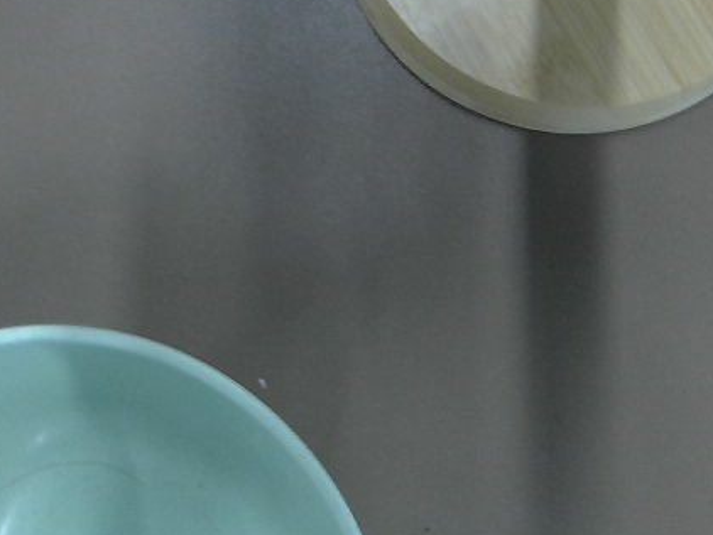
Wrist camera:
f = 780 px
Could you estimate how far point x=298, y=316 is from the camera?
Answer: 241 mm.
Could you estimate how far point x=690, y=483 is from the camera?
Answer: 242 mm.
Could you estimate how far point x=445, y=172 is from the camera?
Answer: 247 mm.
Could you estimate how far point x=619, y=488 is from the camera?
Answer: 241 mm.
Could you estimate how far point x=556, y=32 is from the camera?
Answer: 241 mm.
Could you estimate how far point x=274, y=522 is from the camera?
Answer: 197 mm.
